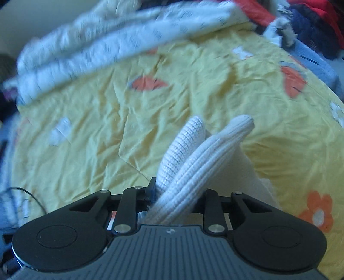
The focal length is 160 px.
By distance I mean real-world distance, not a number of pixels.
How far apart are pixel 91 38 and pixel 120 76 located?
0.198 m

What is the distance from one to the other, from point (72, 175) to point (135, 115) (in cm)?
16.6

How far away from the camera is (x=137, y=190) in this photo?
94 millimetres

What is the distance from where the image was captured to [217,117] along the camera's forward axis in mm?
275

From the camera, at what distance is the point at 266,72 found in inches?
12.07

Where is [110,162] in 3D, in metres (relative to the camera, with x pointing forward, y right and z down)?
(0.255, -0.099, 0.029)

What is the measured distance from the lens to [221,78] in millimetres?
301

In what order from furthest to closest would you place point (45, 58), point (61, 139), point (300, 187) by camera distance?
point (45, 58) → point (61, 139) → point (300, 187)

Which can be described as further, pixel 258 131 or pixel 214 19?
pixel 214 19

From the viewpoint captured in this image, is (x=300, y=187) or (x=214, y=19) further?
(x=214, y=19)

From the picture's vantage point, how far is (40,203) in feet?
0.735

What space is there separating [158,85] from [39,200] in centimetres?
34.9

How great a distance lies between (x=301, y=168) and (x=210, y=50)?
0.332 meters

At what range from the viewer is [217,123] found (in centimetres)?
26.9

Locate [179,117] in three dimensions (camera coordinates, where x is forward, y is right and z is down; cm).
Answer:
(28.0, 1.8, -4.9)

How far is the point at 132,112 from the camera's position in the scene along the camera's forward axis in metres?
0.296

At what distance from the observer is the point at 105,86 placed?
343 millimetres
